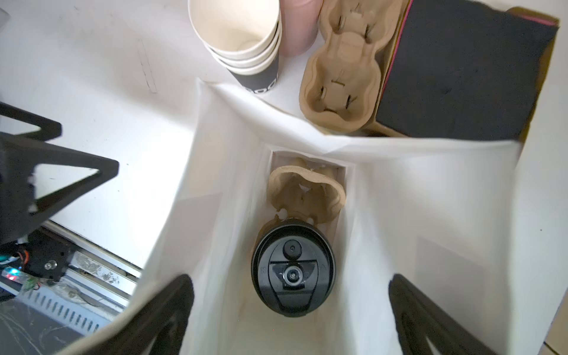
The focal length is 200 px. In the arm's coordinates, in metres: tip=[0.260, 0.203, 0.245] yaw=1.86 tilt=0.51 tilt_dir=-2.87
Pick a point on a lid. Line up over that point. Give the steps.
Lid: pixel (293, 270)
Spot straight below the gripper: (288, 240)
Error right in the image: about 0.005 m
Error up in the image: about -0.023 m
Image right, in the arm's axes = (cos(yaw), sin(yaw)) = (cos(1.86), sin(1.86)) = (-0.285, 0.958)
Image up, in the arm's axes = (-sin(yaw), cos(yaw)) = (-0.958, -0.285)
Move = error right * image right + error up * image up = 0.005 * (-0.285, 0.958) + (-0.023) * (-0.958, -0.285) = (0.021, 0.011) m
New position = tip + move = (0.260, 0.203) + (0.021, 0.011) = (0.281, 0.214) m
Length of the move = sqrt(0.021^2 + 0.011^2) = 0.024 m
Lined up before moving (within 0.02 m)? 0.024 >= 0.02, so no
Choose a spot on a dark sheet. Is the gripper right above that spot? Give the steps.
Dark sheet: pixel (461, 70)
Spot straight below the gripper: (288, 240)
Error right in the image: about 0.244 m
Error up in the image: about 0.200 m
Image right, in the arm's axes = (cos(yaw), sin(yaw)) = (cos(1.86), sin(1.86)) = (-0.285, 0.958)
Image up, in the arm's axes = (-sin(yaw), cos(yaw)) = (-0.958, -0.285)
Move = error right * image right + error up * image up = 0.244 * (-0.285, 0.958) + 0.200 * (-0.958, -0.285) = (-0.261, 0.177) m
New position = tip + move = (0.260, 0.203) + (-0.261, 0.177) = (-0.001, 0.380) m
Length of the move = sqrt((-0.261)^2 + 0.177^2) = 0.315 m
Lined up (within 0.02 m)? 0.315 >= 0.02, so no
